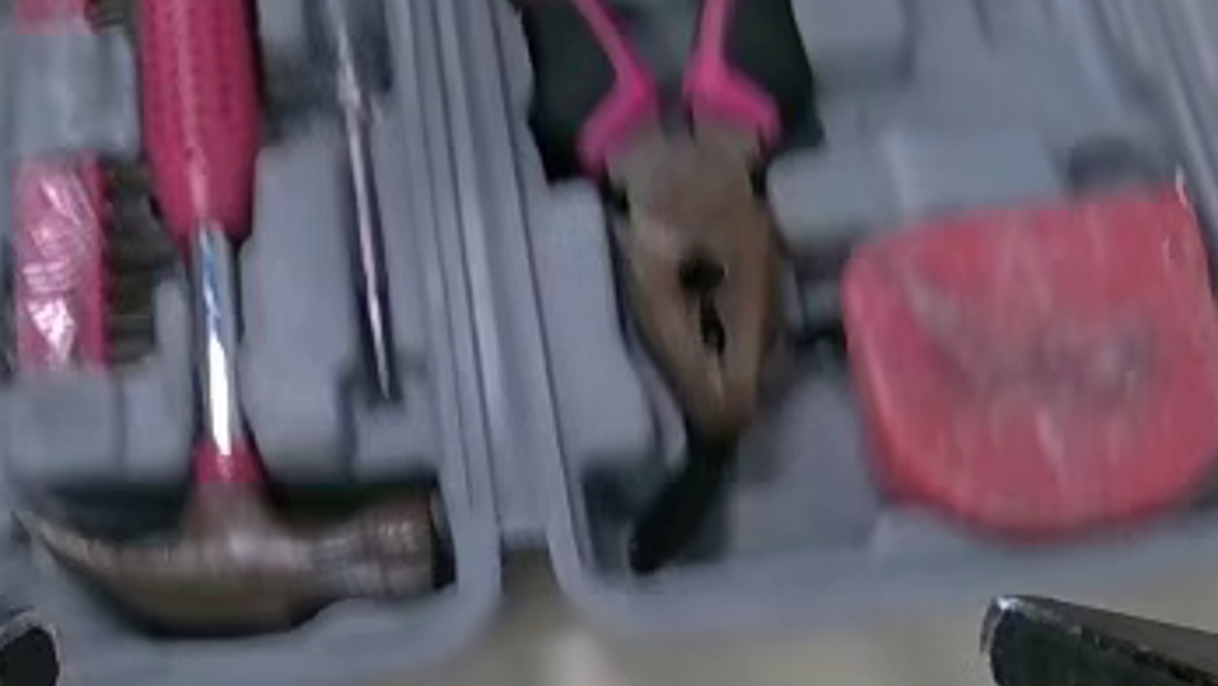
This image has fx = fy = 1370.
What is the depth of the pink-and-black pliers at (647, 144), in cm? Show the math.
True span: about 4.7 cm
Opposite edges: (548, 162), (810, 115)
Apparent span = sqrt((810 - 548)^2 + (162 - 115)^2) = 266 px
Distance from the camera = focal length * true span / apparent span = 1370 * 4.7 / 266 = 24.2 cm
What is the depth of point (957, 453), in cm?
21.1
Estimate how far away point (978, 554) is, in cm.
21.0
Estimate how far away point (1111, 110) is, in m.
0.235
